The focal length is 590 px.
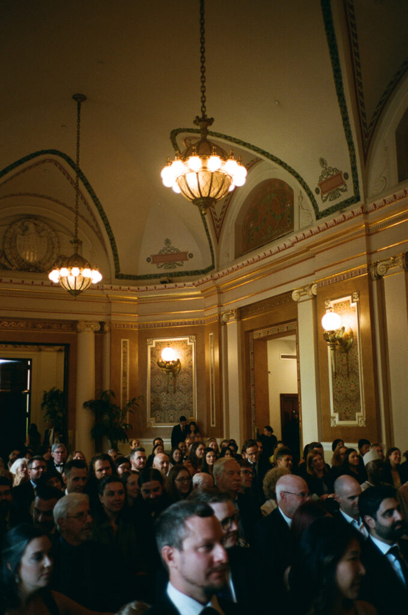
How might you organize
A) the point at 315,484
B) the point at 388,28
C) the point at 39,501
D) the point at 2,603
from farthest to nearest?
the point at 388,28 > the point at 315,484 > the point at 39,501 > the point at 2,603

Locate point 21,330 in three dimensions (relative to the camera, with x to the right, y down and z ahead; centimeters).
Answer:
(-399, 49, 1287)

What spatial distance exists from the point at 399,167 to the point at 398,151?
0.25 metres

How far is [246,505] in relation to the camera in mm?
4398

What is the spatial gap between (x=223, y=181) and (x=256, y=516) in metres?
3.24

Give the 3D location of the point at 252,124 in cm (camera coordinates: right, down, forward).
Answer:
(80, -305, 978)

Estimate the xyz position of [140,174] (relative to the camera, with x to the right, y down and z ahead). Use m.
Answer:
(-1.33, -2.81, 12.38)

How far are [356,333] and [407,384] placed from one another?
117 cm

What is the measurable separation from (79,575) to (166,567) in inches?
47.7

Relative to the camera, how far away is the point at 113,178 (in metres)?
12.4

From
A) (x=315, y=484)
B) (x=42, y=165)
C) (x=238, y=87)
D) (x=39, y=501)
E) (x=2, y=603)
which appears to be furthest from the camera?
(x=42, y=165)

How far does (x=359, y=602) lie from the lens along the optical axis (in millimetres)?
2264

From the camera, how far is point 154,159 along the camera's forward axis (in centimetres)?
1166

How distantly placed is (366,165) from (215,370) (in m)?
5.59

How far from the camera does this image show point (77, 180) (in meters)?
11.9

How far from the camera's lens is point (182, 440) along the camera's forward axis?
12180mm

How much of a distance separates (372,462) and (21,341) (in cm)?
923

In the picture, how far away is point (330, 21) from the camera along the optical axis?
755 centimetres

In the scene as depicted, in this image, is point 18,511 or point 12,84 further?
point 12,84

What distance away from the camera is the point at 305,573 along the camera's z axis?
223 cm

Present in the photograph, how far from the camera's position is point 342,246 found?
30.1 feet

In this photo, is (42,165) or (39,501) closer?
(39,501)

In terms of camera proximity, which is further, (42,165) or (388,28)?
(42,165)
